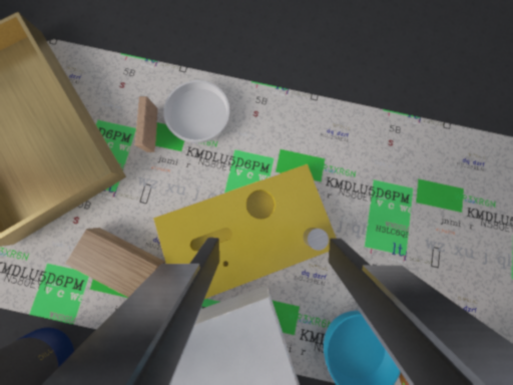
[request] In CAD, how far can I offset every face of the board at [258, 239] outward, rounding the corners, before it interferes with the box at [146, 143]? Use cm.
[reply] About 7.4 cm
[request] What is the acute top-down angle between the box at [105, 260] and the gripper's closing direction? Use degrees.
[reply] About 26°
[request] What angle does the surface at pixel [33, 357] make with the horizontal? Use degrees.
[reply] About 90°
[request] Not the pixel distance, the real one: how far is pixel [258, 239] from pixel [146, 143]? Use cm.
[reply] About 15.7 cm
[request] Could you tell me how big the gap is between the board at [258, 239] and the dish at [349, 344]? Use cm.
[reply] About 6.0 cm
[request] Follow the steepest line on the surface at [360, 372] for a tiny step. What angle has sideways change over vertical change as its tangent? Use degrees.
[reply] About 90°
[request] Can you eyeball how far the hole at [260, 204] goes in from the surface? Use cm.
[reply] About 1.0 cm
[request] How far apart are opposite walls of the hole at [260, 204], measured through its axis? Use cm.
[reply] About 3.2 cm
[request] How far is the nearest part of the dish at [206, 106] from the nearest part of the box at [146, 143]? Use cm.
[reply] About 1.3 cm
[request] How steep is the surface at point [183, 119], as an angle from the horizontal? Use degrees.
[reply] About 0°
